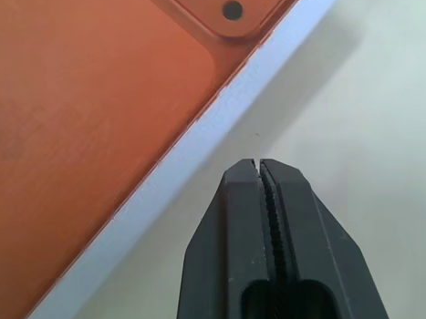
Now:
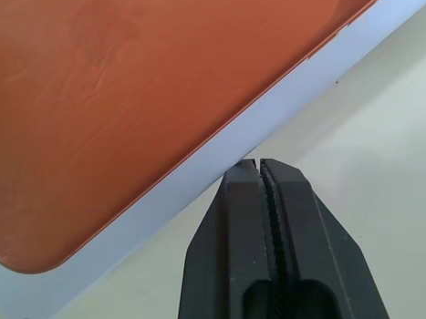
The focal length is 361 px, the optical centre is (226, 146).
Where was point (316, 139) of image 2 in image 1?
hidden
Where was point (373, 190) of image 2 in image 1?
hidden
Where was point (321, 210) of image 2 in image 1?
on the gripper
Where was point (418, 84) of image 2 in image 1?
[321, 119]
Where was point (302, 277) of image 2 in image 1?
on the gripper
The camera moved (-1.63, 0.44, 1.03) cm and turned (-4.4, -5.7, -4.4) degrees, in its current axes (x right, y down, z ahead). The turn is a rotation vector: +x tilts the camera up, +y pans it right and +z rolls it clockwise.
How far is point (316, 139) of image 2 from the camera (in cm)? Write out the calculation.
In image 1: hidden, so can't triangulate
Depth ≈ 13.0 cm
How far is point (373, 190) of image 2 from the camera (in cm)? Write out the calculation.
In image 1: hidden, so can't triangulate
Depth ≈ 13.0 cm
